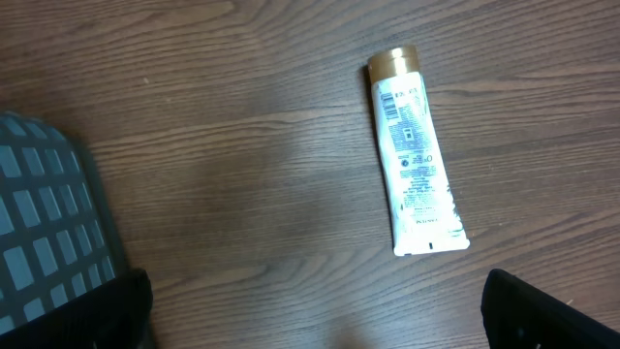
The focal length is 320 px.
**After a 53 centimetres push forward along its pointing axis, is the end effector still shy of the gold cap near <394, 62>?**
no

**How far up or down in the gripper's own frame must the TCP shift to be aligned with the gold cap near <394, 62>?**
up 38 millimetres

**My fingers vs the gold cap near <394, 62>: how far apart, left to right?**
right 78 millimetres

